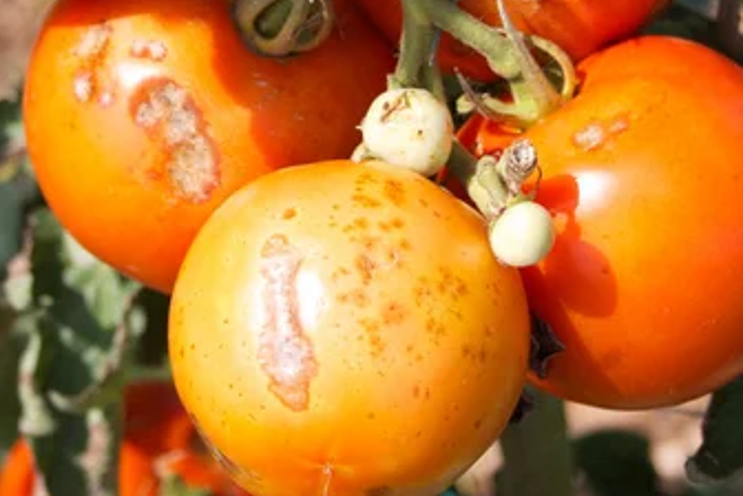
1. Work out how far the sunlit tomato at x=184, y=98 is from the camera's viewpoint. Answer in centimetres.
44 centimetres
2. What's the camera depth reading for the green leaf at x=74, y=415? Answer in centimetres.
51 centimetres
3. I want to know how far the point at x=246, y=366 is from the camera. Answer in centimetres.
38 centimetres
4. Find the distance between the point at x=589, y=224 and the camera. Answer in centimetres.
40 centimetres
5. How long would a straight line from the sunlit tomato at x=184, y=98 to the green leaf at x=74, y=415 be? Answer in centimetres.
11 centimetres
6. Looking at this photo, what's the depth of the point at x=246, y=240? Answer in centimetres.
39 centimetres
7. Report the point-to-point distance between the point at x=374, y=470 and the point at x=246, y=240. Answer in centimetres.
4 centimetres
